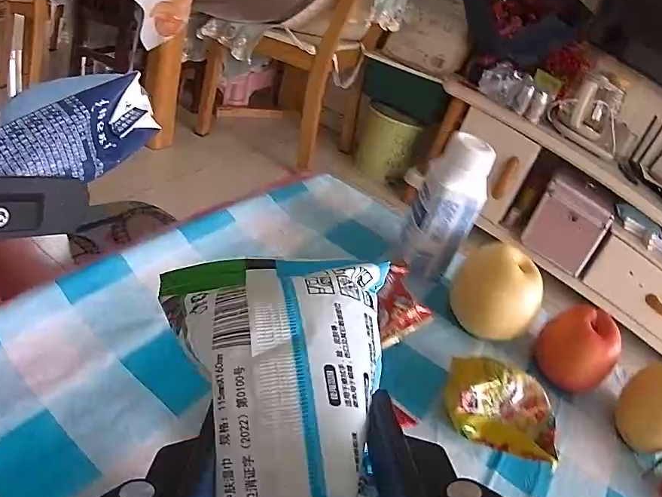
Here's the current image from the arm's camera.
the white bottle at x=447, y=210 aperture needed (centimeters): 5.4
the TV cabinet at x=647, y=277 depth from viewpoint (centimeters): 108.2
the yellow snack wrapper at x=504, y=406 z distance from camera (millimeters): 294
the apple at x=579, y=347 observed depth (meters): 0.325
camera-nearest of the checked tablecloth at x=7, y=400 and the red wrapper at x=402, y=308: checked tablecloth
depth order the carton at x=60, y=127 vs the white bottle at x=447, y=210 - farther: white bottle
